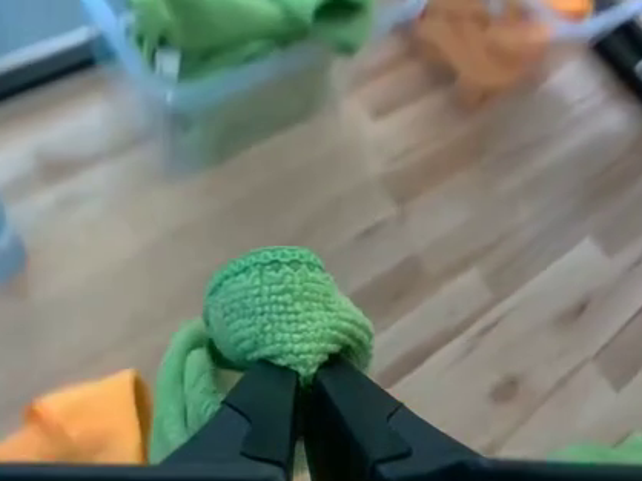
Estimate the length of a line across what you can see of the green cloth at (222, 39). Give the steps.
True size ≈ 15.3 cm
Edges: (137, 39), (363, 39)
Size in the image = 363 - 137 = 226 px
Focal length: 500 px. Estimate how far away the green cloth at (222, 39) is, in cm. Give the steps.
Depth = focal length · true size / size in the image = 500 · 15.3 / 226 = 33.8 cm
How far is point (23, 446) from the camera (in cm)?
33.3
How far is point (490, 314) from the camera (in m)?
0.482
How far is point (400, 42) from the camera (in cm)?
56.9
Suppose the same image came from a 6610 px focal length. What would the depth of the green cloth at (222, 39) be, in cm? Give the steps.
Depth = focal length · true size / size in the image = 6610 · 15.3 / 226 = 447.5 cm
